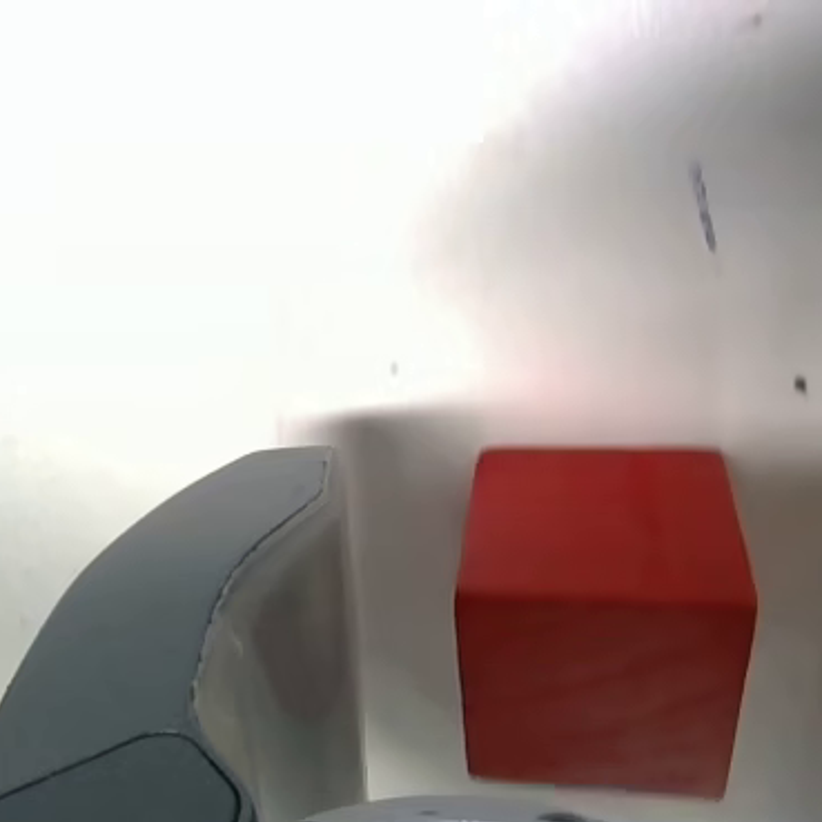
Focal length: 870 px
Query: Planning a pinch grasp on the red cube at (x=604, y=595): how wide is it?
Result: About 3.9 centimeters.
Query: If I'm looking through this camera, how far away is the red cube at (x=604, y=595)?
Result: About 11.6 centimeters.
